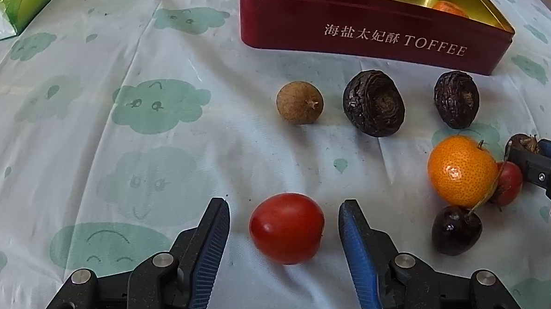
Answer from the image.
Hey, quick question: would the red tomato at <286, 228> be too wide for the gripper if the fingers open to 2 inches?
A: Yes
B: No
Answer:
B
So if the round brown fruit at <300, 103> were to go to where the red tomato at <286, 228> is, what's that move in the camera's left/right, up/down and forward/back?
A: 0 inches left, 2 inches up, 2 inches back
B: 0 inches left, 2 inches down, 2 inches back
Answer:
B
If the red toffee tin at <375, 35> stays put, does the small red fruit at <509, 182> need a nudge closer to the camera or farther from the camera to meet it?
A: farther
B: closer
Answer:
A
Horizontally in the image, is the red tomato at <286, 228> on the left or the right of the dark cherry?
A: right
B: left
Answer:
B
Toward which side of the frame must the red tomato at <286, 228> be moved to get to the small red fruit at <509, 182>? Choose left or right.
A: left
B: right
Answer:
B
Does the round brown fruit at <300, 103> have a width larger than 0.6 inches?
A: Yes
B: No
Answer:
A
